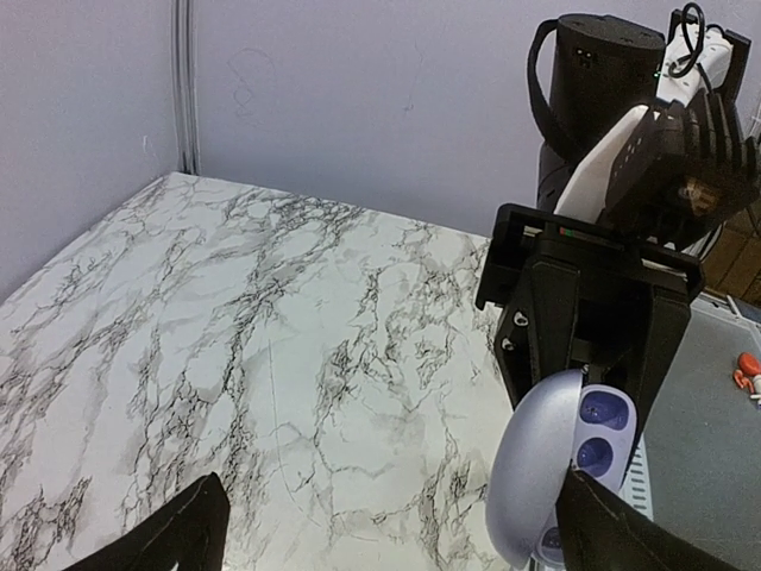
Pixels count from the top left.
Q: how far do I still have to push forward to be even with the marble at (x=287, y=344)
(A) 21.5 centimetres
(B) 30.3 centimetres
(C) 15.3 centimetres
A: B
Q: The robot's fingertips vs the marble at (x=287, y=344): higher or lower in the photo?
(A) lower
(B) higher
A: A
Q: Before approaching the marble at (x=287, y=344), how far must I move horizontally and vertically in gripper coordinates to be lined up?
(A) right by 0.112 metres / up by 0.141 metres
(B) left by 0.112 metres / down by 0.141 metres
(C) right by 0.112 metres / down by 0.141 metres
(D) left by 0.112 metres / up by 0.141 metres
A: B
